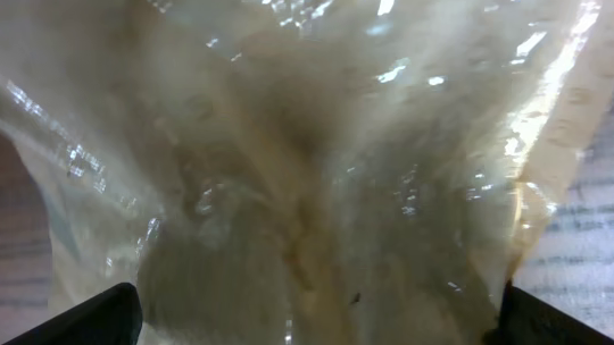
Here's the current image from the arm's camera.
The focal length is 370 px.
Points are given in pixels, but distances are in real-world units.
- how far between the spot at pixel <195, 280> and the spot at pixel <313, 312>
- 1.3 inches
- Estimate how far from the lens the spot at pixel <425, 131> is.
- 3.2 inches
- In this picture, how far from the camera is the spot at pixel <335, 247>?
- 3.7 inches
